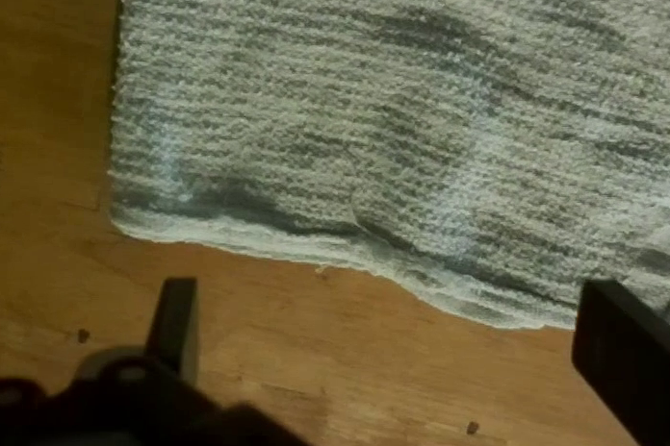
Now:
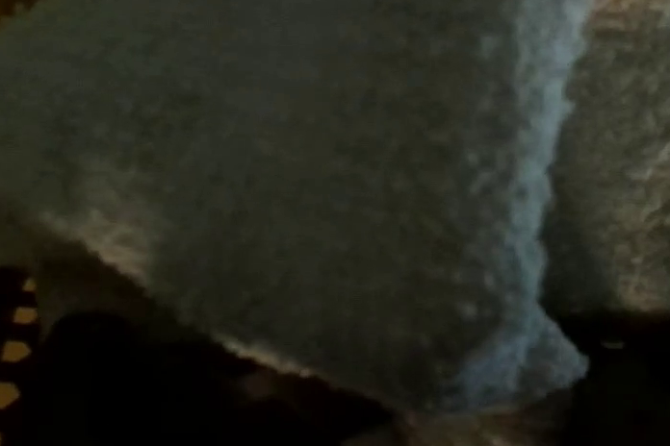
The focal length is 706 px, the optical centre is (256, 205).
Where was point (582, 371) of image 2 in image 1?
on the gripper
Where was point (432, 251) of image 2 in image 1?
moved
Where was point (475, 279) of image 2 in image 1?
moved
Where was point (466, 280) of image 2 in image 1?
moved
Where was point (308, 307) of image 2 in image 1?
moved
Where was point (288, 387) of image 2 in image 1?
on the gripper
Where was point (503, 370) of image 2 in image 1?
on the gripper
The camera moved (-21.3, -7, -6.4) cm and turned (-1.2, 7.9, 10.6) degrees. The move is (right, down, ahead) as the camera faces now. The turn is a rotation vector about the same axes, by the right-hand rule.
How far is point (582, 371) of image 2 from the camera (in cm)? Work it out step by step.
In image 1: it moves with the camera, so can't triangulate
Estimated depth ≈ 10.5 cm
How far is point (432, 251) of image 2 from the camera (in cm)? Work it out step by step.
In image 1: it moved, so can't triangulate
Estimated depth ≈ 9.6 cm
